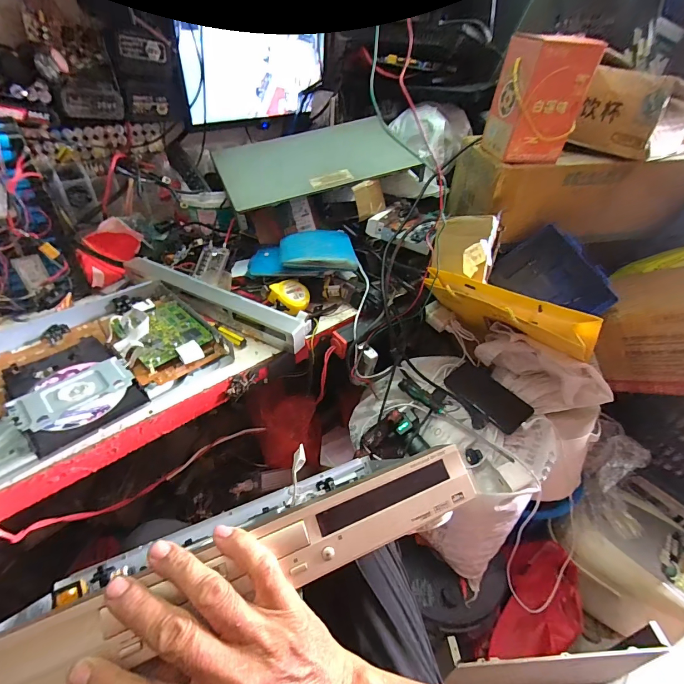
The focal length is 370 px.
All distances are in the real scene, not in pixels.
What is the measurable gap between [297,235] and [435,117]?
1.464 feet

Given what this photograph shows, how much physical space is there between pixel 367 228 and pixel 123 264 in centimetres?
50.1

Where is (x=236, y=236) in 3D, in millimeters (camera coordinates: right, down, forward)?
(-240, -241, 837)

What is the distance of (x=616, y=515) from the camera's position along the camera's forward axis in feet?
2.719

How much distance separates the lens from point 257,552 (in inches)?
9.70

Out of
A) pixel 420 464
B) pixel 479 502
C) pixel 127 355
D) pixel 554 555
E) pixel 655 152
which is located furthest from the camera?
pixel 554 555

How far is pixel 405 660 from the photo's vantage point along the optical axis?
0.409m

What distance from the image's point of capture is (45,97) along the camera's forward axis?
0.647 metres

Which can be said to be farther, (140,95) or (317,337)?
(140,95)

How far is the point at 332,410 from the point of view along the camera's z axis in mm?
993

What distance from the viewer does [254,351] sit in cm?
62.2

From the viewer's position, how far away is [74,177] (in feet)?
2.400

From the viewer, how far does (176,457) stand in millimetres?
806

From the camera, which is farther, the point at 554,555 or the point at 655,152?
the point at 554,555

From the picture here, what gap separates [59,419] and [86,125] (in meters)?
0.598

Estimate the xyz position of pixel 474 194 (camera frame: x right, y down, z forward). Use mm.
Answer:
(279, -311, 778)

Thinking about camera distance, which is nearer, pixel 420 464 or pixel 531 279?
pixel 420 464

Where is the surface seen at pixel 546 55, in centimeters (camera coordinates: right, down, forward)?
(32.1, -44.9, 57.7)

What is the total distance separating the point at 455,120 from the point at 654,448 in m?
0.923

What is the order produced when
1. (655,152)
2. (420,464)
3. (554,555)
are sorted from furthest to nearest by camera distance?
(554,555)
(655,152)
(420,464)

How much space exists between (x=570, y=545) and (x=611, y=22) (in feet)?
3.966

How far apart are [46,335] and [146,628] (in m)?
0.550

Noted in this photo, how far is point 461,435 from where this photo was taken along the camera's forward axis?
0.675 metres
